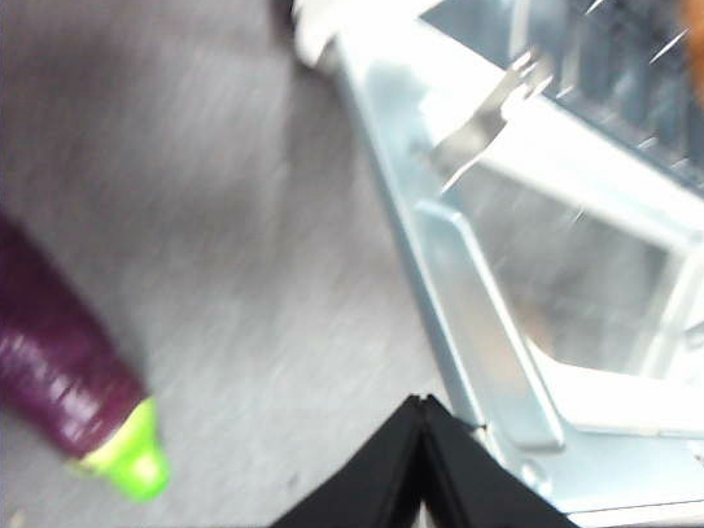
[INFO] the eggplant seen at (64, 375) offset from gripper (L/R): left 9.2 cm
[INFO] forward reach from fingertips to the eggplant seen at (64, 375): 3.0 cm
